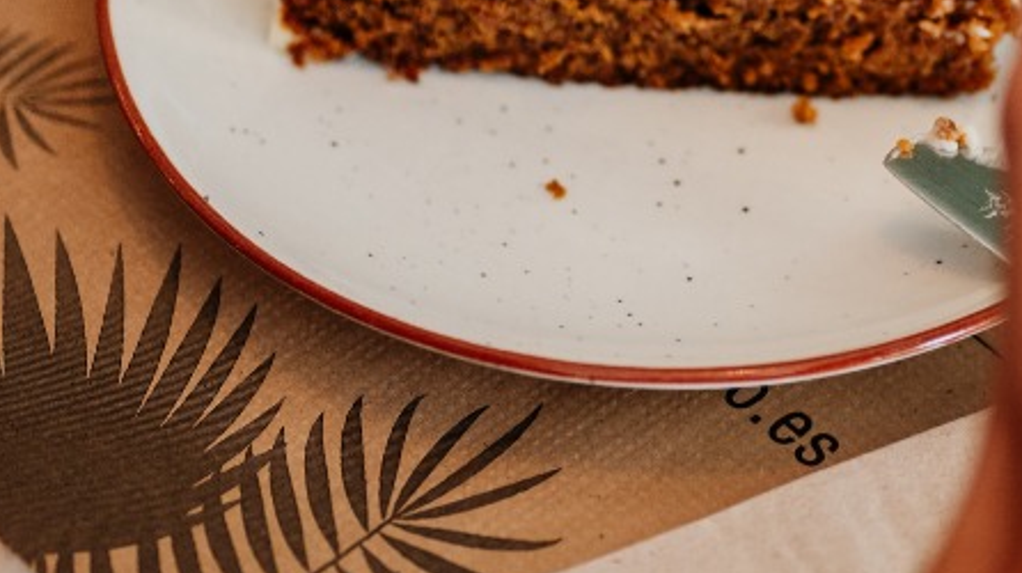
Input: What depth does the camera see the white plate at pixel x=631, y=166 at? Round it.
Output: 28 inches
